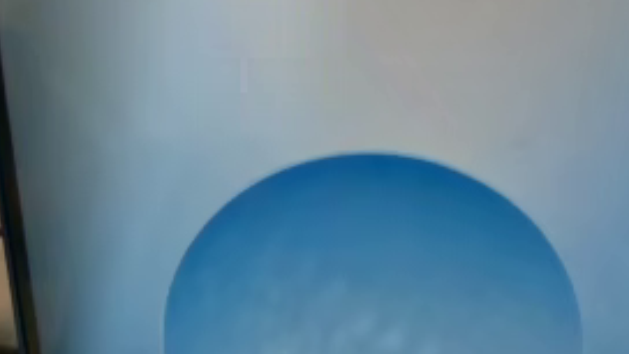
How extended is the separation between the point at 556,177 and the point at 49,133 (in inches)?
1.93

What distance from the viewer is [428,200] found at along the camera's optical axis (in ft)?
0.239

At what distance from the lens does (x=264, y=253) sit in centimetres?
7.6

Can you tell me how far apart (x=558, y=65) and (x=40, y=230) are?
0.053 metres

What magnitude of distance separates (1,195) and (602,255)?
6.1cm

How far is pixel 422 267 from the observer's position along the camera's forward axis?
0.245 ft

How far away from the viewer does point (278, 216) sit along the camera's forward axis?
0.075m

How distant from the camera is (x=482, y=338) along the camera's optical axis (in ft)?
0.249

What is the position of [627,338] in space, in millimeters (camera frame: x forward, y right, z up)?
(74, 32, -17)

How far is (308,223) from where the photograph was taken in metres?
0.075

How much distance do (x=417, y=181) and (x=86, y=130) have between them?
3.2cm

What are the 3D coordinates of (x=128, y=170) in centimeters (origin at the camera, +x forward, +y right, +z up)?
(7.5, -1.8, 0.1)

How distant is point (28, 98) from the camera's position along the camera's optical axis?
7.4 cm

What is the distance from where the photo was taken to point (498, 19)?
68 millimetres

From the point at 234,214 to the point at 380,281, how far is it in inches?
0.63

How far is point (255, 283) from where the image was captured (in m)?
0.077

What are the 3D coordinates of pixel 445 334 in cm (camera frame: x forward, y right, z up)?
(7.6, 1.4, -1.6)
